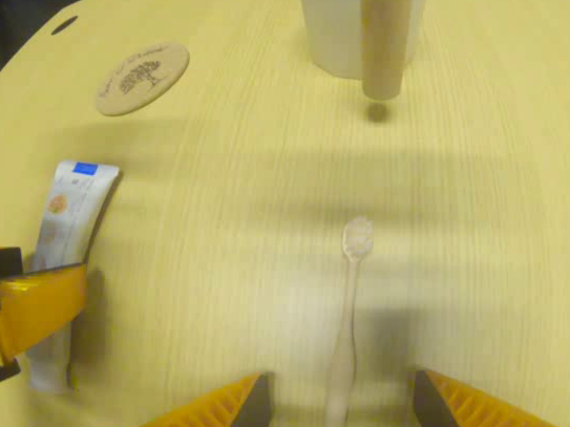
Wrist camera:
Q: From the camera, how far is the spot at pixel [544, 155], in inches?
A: Around 7 inches
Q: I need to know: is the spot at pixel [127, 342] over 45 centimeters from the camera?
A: No
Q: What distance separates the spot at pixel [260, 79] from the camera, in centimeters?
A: Around 25 centimeters
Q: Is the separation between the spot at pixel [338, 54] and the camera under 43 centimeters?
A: Yes
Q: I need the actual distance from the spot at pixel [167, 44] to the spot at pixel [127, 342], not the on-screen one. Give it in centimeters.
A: Around 31 centimeters
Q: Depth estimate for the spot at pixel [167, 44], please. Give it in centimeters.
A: Around 30 centimeters
